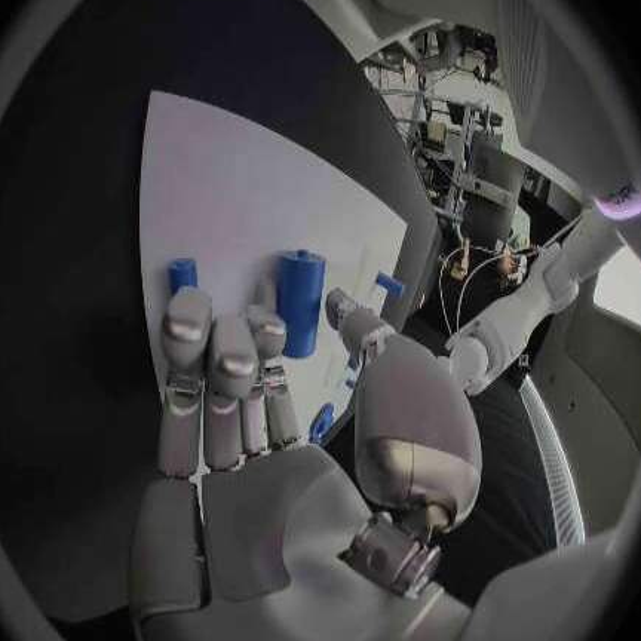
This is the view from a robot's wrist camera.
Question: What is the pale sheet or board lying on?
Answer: The pale sheet or board is lying on a dark surface.

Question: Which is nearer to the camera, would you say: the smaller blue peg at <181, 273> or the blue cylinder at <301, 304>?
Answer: The smaller blue peg

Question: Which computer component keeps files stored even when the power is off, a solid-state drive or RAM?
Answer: A solid-state drive

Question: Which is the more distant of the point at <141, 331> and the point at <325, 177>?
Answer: The point at <325, 177>

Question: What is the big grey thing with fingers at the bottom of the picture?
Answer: A robot hand

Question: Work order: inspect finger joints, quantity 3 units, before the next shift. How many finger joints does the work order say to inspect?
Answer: 3 units

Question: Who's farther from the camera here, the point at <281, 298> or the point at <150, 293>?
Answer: The point at <281, 298>

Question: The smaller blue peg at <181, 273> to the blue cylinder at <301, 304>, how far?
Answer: 0.082 m

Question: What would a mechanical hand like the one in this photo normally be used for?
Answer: It is used for grasping and handling objects.

